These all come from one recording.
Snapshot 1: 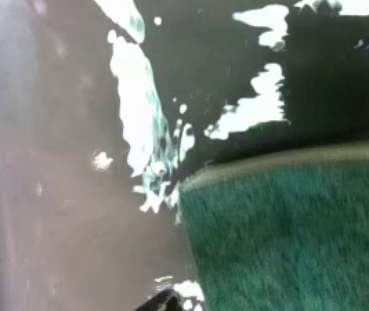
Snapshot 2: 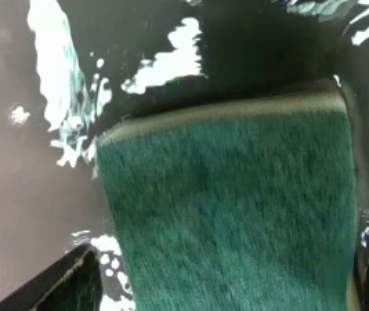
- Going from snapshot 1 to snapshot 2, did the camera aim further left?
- No.
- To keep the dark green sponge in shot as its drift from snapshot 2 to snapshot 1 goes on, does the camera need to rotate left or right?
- Right.
